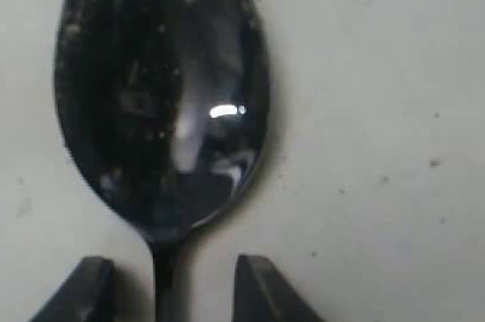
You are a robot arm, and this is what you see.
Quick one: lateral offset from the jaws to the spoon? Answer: Left 2 mm
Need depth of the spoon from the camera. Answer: 104 mm
